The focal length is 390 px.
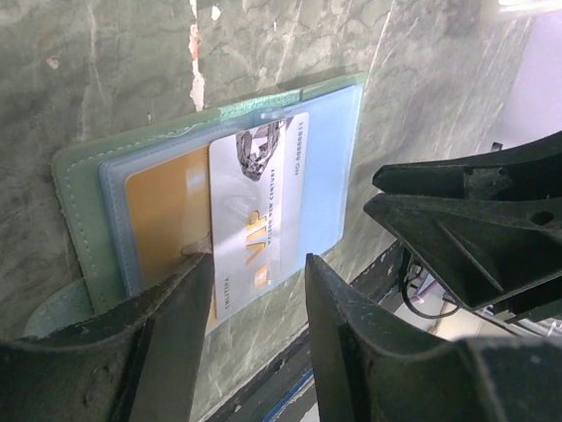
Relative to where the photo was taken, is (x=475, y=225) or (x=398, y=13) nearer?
(x=475, y=225)

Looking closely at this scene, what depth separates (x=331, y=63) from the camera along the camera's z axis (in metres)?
0.18

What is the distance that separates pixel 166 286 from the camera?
10.7 cm

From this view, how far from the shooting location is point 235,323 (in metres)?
0.20

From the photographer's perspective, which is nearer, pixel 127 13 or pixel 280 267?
pixel 127 13

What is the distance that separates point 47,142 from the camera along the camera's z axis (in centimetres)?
9.7

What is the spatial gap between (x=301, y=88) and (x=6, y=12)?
0.11 metres

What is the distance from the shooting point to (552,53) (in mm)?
586

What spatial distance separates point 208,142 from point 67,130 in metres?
0.04

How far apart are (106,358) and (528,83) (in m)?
0.73

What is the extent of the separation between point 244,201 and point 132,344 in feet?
0.29

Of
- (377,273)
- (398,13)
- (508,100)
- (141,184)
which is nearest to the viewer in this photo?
(141,184)

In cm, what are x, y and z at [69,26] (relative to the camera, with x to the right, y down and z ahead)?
(-5.1, -4.5, 9.2)

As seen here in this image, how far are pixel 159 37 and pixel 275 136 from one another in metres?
0.06

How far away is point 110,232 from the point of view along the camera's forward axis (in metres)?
0.12

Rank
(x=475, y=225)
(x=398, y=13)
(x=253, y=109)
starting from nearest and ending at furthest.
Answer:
1. (x=253, y=109)
2. (x=475, y=225)
3. (x=398, y=13)

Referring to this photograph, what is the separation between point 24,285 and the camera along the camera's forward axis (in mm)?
105

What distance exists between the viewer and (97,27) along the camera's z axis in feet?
0.32

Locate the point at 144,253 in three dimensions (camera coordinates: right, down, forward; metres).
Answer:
(-0.046, 0.014, 0.130)

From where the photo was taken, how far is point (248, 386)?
0.24 m

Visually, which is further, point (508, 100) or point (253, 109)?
point (508, 100)

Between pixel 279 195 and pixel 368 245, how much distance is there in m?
0.17

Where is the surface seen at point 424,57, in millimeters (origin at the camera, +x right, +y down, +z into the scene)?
(100, -107, 273)
